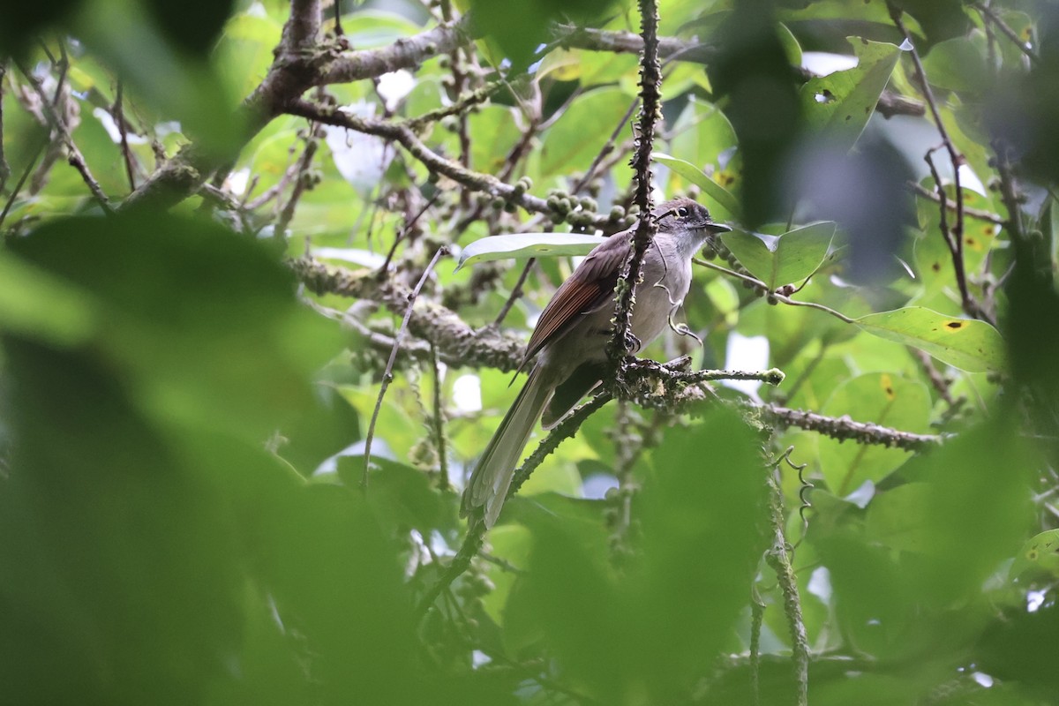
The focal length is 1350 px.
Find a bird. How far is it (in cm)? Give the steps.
Location: (587, 338)
Endpoints: (460, 513), (694, 201)
Size in the image = √((694 − 460)² + (513 − 201)²) = 390 px
Real size ≈ 21.3 cm
Depth = focal length × real size / size in the image = 1350 × 21.3 / 390 = 73.7 cm
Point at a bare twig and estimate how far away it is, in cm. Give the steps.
Location: (425, 155)
Endpoints: (292, 101), (604, 226)
Size in the image = √((604 − 292)² + (226 − 101)²) = 336 px
Real size ≈ 17.0 cm
Depth = focal length × real size / size in the image = 1350 × 17.0 / 336 = 68.3 cm
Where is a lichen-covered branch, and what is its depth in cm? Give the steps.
Location: (419, 319)
Endpoints: (292, 261), (521, 361)
Size in the image = √((521 − 292)² + (361 − 261)²) = 250 px
Real size ≈ 13.8 cm
Depth = focal length × real size / size in the image = 1350 × 13.8 / 250 = 74.5 cm
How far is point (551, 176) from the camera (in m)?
0.81
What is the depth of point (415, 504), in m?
0.37
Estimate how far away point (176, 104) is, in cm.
30.6
